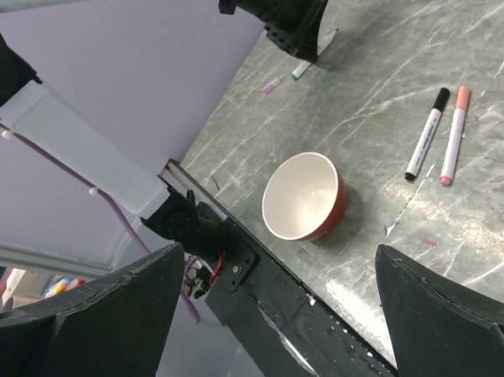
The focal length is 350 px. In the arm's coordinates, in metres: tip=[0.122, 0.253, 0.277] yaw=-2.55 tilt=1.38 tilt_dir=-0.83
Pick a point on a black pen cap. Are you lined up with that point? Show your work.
Black pen cap: at (444, 95)
Going straight down, the gripper lands at: (453, 323)
Offset right in the picture ≈ 0.042 m, after correcting for the viewing angle (in raw pixels, the point is left of the landing spot)
Offset up in the picture ≈ 0.263 m
Picture right, in the arm's axes = (cos(yaw), sin(yaw)) = (cos(-2.55), sin(-2.55)) = (-0.830, -0.558)
Picture up, in the arm's axes = (-sin(yaw), cos(yaw)) = (0.558, -0.830)
Move = offset right × picture right + offset up × picture up = 0.042 × (-0.830, -0.558) + 0.263 × (0.558, -0.830) = (0.112, -0.242) m
Target = tip + move = (0.122, 0.253) + (0.112, -0.242) = (0.234, 0.011) m
Distance to move = √(0.112² + (-0.242)²) = 0.267 m
Lined up (within 0.02 m)? 0.267 ≥ 0.02, so no
